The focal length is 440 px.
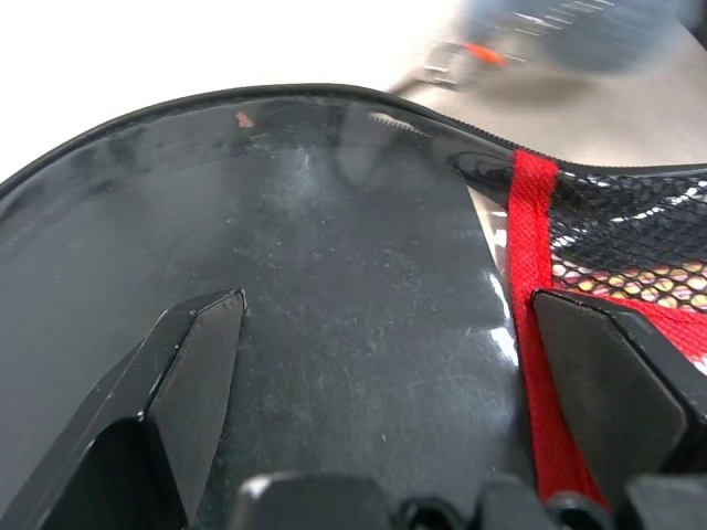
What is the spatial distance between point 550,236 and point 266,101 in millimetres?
97

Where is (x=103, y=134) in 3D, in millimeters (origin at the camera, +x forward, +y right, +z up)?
(140, -81, 44)

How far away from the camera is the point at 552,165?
0.370 feet

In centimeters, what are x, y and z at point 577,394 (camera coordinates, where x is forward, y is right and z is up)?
(8.4, 4.3, -2.4)

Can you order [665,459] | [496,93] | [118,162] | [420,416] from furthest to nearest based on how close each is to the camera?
[496,93] > [118,162] > [420,416] > [665,459]

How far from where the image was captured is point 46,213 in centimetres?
12.9

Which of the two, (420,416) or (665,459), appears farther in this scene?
(420,416)

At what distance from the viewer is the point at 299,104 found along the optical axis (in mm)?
140

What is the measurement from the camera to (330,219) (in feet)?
0.41

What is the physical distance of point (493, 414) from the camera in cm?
9.5

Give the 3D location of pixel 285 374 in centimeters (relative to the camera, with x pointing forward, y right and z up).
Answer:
(10.2, -1.6, -2.5)

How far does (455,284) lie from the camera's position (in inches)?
4.38

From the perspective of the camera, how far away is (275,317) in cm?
11.0

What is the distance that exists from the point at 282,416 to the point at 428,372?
0.03m

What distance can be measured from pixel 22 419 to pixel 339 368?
74 mm

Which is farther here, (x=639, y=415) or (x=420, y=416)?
(x=420, y=416)

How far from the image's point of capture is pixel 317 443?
0.09m

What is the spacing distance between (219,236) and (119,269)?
0.092 ft

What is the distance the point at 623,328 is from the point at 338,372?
2.30 inches

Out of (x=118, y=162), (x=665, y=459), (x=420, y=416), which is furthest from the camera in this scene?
(x=118, y=162)

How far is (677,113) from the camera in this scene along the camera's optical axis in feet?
0.59

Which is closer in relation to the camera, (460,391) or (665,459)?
(665,459)

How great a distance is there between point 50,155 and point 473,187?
13.2cm
